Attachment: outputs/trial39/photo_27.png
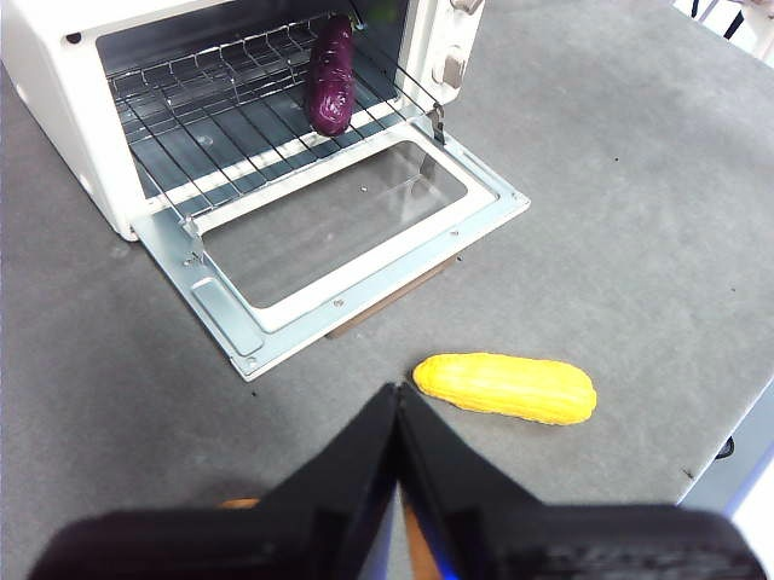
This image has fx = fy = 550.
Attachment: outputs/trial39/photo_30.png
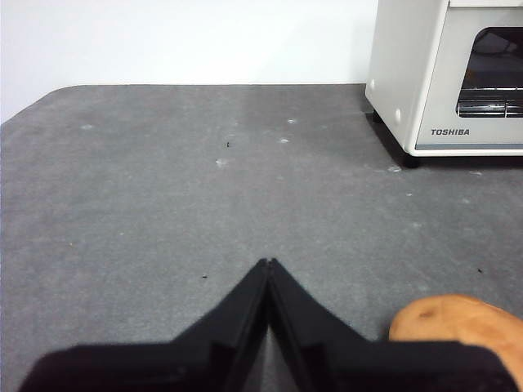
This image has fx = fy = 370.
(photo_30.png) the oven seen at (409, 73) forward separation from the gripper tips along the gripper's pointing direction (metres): 0.32
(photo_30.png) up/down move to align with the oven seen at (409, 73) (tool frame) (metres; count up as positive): 0.05
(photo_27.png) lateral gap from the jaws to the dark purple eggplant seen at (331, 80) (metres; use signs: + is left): 0.06
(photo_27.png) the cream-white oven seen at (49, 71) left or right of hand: left
